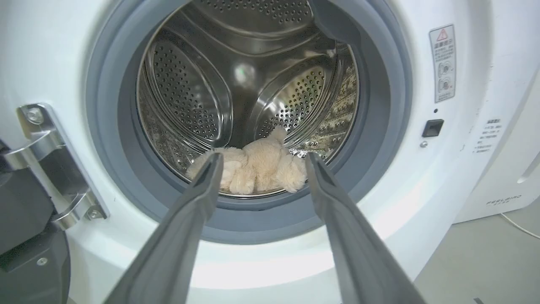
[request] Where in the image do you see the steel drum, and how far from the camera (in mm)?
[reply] (190, 97), 562 millimeters
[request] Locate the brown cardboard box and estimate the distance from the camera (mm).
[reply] not visible
